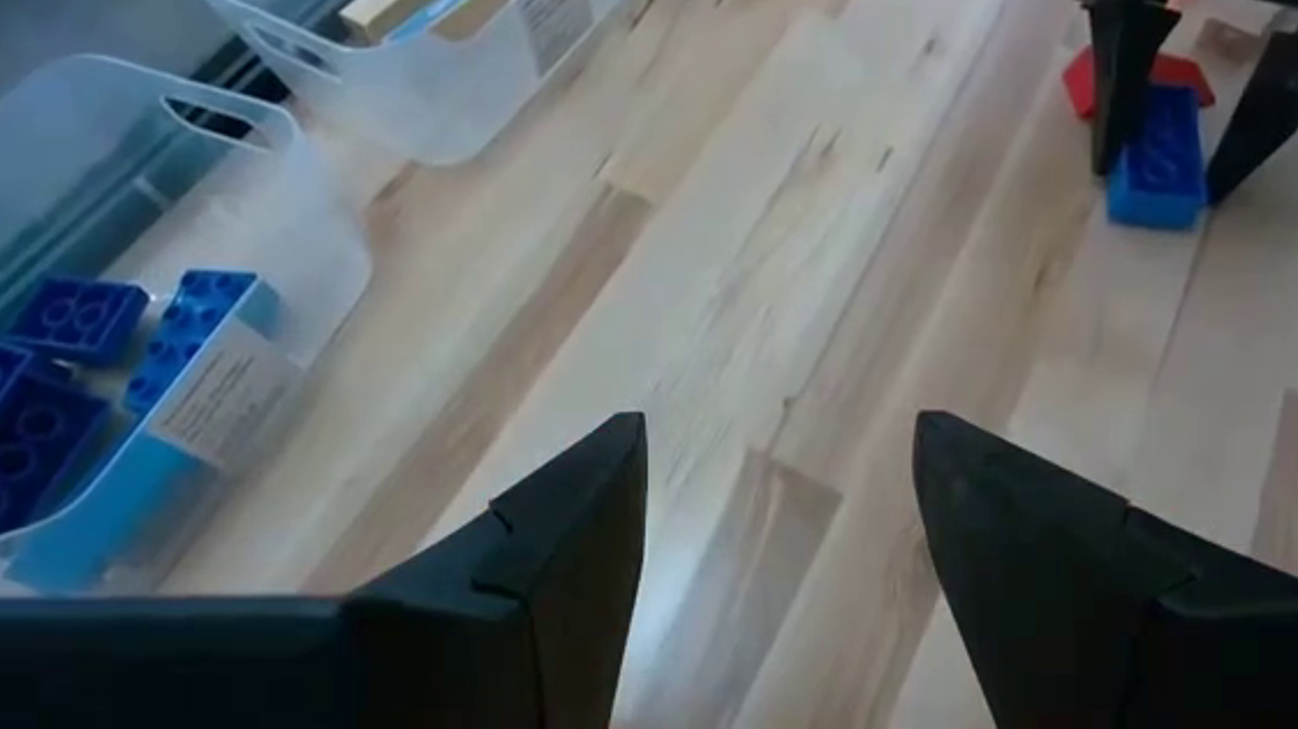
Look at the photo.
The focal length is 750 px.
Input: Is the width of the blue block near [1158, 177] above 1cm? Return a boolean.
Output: True
